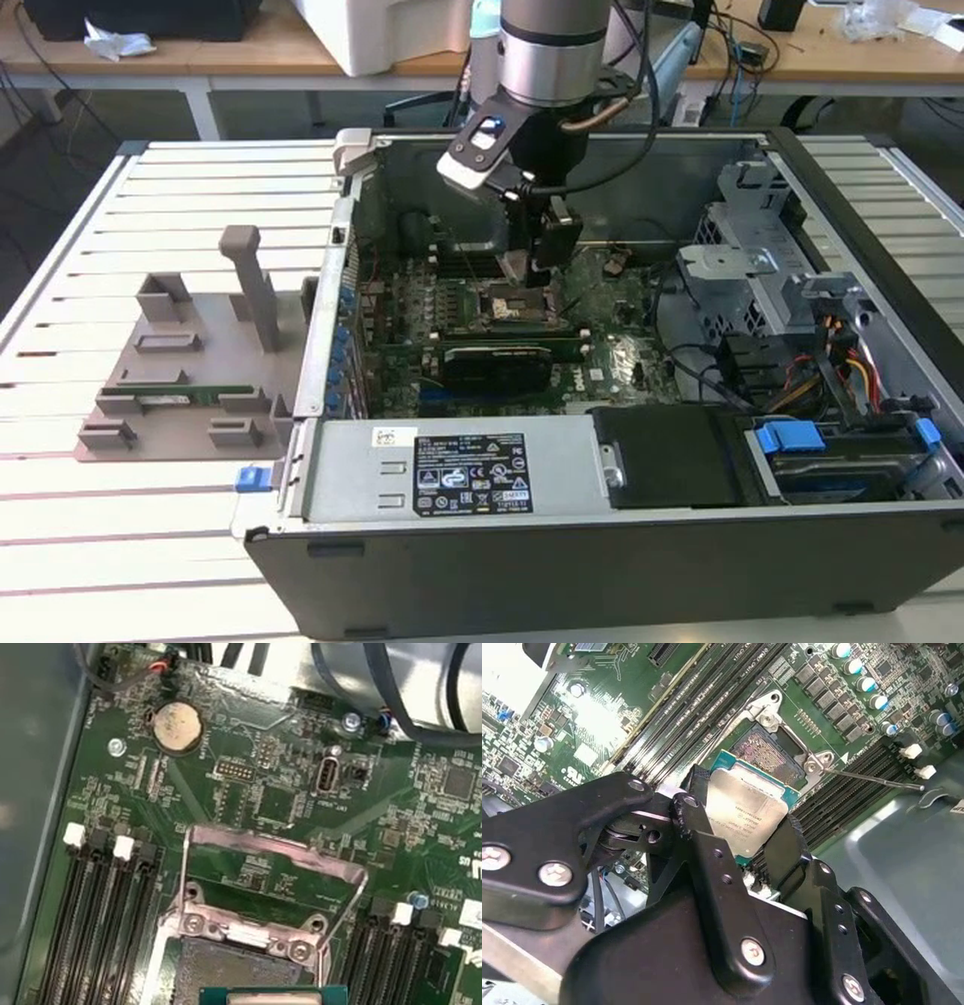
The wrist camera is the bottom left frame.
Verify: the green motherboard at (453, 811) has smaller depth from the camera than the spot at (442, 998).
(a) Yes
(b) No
b
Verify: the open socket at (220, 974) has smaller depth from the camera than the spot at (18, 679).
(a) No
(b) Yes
a
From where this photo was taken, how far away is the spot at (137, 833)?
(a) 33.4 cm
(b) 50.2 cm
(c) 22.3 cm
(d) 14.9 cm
c
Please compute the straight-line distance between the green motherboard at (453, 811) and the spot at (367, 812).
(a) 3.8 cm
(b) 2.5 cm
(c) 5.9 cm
a
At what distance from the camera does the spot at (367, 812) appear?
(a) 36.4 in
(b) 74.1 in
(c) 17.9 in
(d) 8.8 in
d
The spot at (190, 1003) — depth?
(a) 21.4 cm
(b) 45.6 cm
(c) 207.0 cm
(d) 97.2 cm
a
